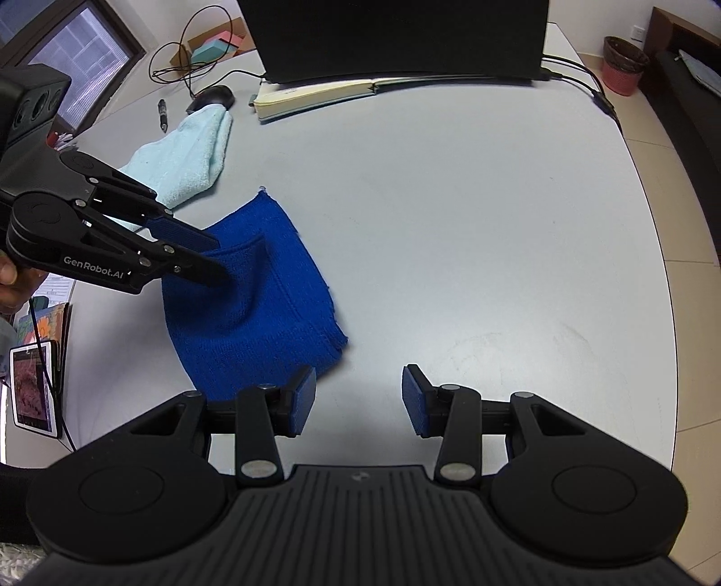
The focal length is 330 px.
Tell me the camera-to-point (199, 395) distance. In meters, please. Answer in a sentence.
Relative to the camera, point (199, 395) sits at a depth of 0.088 m.
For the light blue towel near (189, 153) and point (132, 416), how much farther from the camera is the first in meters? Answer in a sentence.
The extra depth of the light blue towel near (189, 153) over point (132, 416) is 0.082 m.
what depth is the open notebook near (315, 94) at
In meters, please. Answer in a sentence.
The open notebook near (315, 94) appears at a camera distance of 0.334 m.
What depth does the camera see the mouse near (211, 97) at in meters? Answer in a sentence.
Measured from the camera, the mouse near (211, 97) is 0.395 m away.
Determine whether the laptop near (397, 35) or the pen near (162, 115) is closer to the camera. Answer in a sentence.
In the comparison between the laptop near (397, 35) and the pen near (162, 115), the closer to the camera is the laptop.
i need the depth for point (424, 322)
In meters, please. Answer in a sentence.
Point (424, 322) lies at roughly 0.234 m from the camera.
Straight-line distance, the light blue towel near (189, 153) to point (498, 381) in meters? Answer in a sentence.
The segment joining the light blue towel near (189, 153) and point (498, 381) has a length of 0.406 m.
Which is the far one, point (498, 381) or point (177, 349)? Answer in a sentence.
Given point (498, 381) and point (177, 349), the farther one from the lens is point (177, 349).
